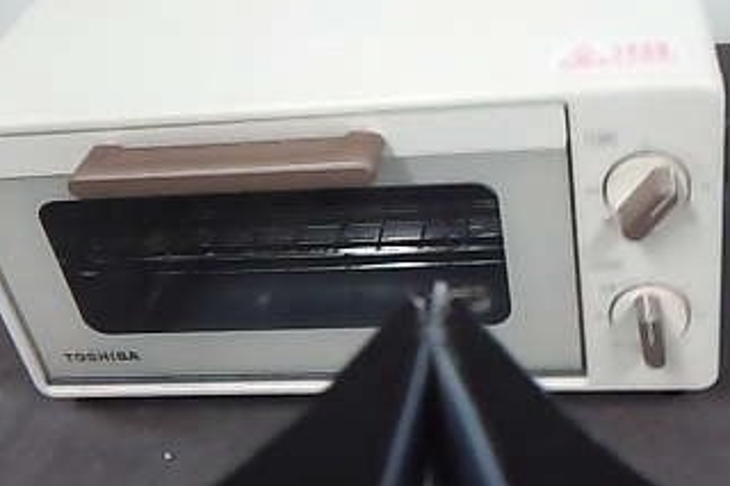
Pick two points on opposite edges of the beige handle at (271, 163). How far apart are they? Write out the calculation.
Actual size: about 13.2 cm
Edges: (73, 174), (380, 158)
Apparent size = sqrt((380 - 73)^2 + (174 - 158)^2) = 307 px
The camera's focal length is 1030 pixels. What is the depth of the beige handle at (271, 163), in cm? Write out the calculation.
Depth = focal length * actual size / apparent size = 1030 * 13.2 / 307 = 44.3 cm
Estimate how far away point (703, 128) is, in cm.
42.1
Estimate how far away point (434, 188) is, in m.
0.458
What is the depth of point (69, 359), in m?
0.543
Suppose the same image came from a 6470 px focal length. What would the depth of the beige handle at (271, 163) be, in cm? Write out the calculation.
Depth = focal length * actual size / apparent size = 6470 * 13.2 / 307 = 278.2 cm
